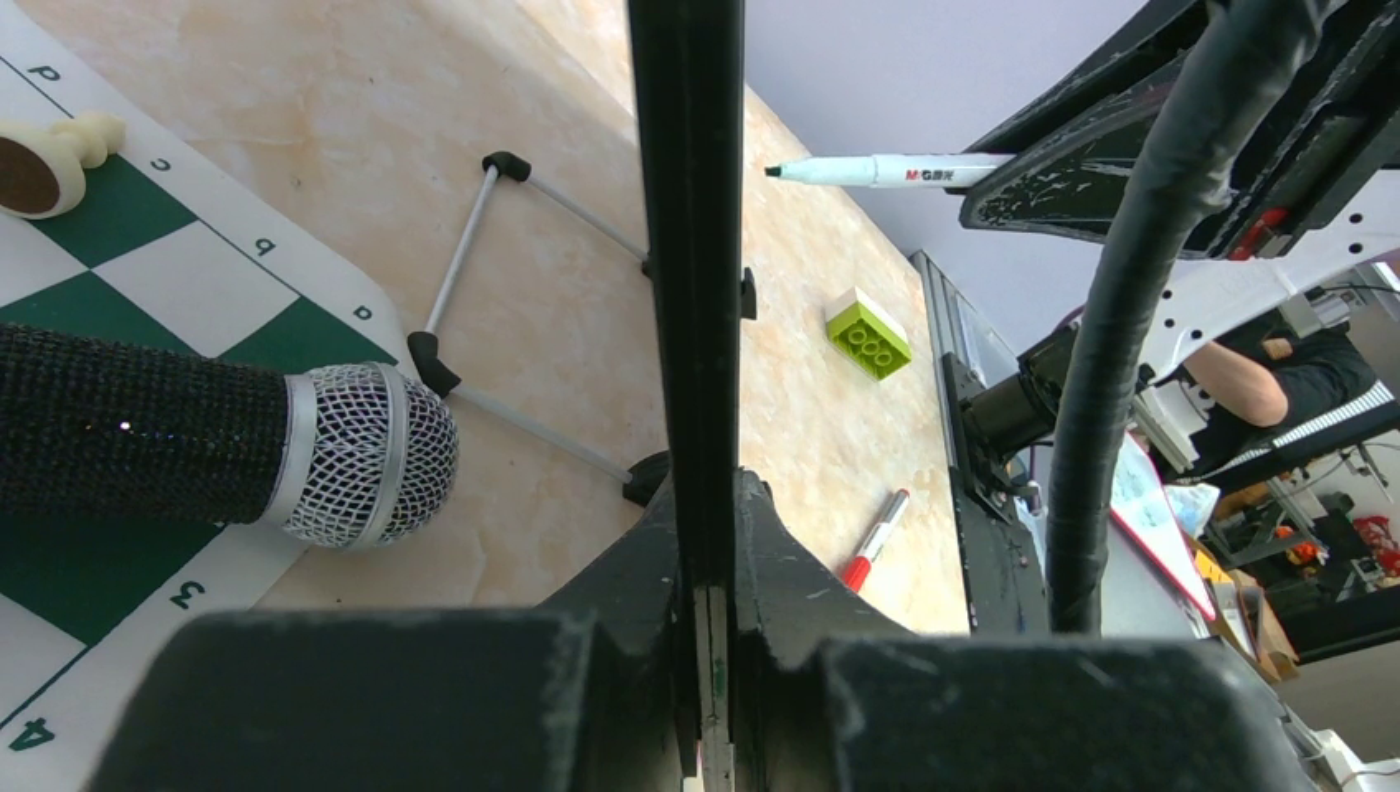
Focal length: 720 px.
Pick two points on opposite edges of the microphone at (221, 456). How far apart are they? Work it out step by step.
True size ≈ 3.7 cm
Endpoints: (215, 522), (231, 363)
Apparent size = √((231 − 215)² + (522 − 363)²) = 160 px
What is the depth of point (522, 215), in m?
0.350
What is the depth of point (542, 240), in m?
0.351
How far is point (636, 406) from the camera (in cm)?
33.7
